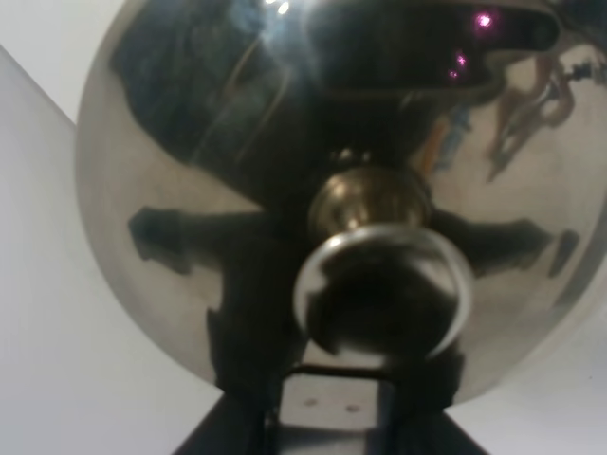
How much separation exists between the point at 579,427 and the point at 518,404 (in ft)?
0.08

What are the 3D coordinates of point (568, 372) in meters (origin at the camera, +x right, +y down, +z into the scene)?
(0.102, 0.055, 0.229)

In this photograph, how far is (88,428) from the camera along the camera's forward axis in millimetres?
301

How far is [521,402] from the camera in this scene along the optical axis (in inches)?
9.88

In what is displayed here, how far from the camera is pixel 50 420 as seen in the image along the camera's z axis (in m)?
0.29

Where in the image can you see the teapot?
(181,218)

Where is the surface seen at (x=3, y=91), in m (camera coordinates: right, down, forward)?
(-0.159, -0.073, 0.303)

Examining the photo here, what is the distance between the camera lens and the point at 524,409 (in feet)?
0.83

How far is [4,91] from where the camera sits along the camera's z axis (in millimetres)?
303

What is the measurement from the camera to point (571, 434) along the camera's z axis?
0.24 m

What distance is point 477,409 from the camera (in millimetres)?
270

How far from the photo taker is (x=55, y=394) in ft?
0.99
